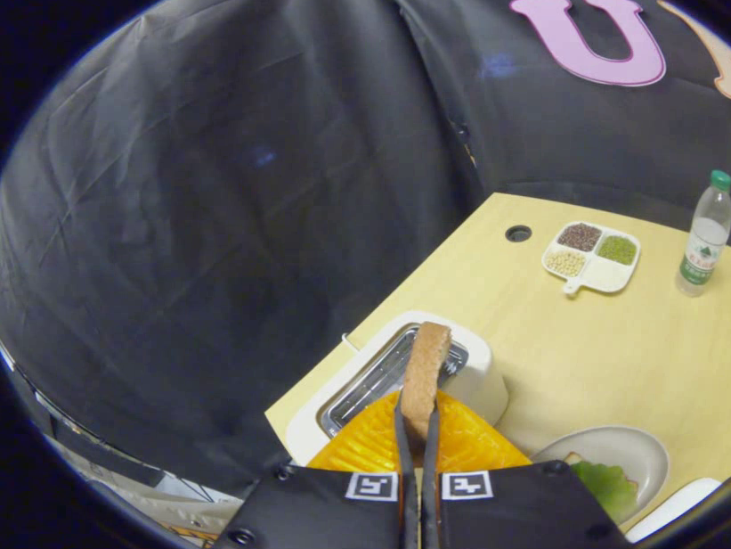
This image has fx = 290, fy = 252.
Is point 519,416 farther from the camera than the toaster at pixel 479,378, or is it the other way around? point 519,416
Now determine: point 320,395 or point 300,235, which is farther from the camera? point 300,235
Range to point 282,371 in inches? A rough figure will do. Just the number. 32
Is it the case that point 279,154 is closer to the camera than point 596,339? Nope
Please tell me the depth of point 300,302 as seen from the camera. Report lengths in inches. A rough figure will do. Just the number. 30
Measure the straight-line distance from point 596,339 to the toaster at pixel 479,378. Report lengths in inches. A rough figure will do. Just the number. 9
